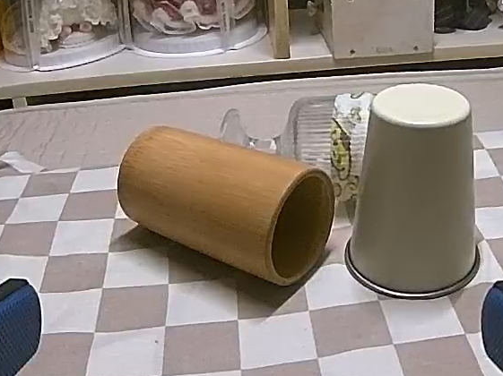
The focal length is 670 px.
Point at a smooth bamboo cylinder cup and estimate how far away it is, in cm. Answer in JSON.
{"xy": [228, 202], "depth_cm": 36.6}
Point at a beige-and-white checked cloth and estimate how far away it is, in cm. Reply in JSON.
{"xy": [192, 372], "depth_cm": 32.3}
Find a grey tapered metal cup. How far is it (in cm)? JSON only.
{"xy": [411, 198], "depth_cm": 35.2}
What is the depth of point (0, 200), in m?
0.482
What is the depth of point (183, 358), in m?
0.333
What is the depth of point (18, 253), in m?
0.419
